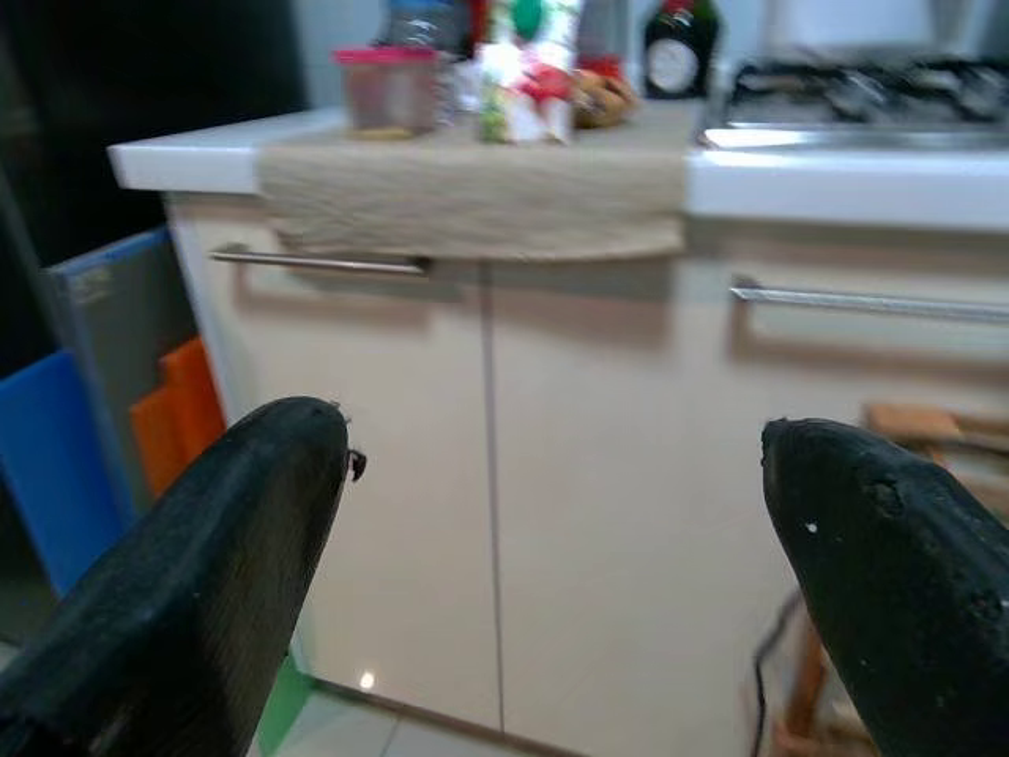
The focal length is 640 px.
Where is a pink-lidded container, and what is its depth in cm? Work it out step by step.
Pixel: (390, 82)
Edge pixels: (344, 93), (435, 93)
Apparent size = 435 - 344 = 91 px
True size ~ 7.3 cm
Distance from the camera = focal length * true size / apparent size = 640 * 7.3 / 91 = 51.3 cm
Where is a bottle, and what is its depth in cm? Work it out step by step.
Pixel: (681, 32)
Edge pixels: (644, 49), (713, 49)
Apparent size = 713 - 644 = 69 px
True size ~ 8.5 cm
Distance from the camera = focal length * true size / apparent size = 640 * 8.5 / 69 = 78.8 cm
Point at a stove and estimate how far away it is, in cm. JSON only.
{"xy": [923, 103], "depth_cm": 46.8}
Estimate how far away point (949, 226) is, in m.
0.391
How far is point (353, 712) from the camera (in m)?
0.913
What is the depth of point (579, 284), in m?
0.491
